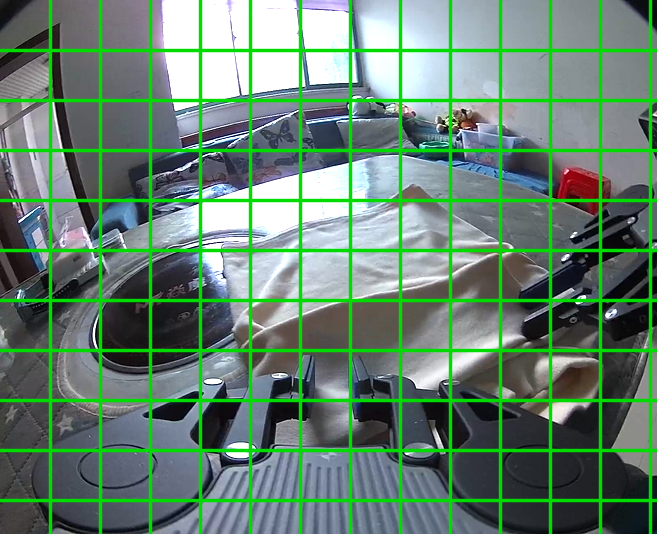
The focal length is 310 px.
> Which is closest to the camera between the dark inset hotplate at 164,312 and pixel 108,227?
The dark inset hotplate at 164,312
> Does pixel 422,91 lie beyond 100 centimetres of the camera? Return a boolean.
True
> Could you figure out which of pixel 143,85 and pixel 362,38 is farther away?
Pixel 362,38
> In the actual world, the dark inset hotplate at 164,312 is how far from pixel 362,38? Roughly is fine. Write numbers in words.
Three hundred fifty-four centimetres
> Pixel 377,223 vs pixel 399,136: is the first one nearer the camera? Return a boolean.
True
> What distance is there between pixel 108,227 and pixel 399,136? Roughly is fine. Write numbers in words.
Two hundred sixteen centimetres
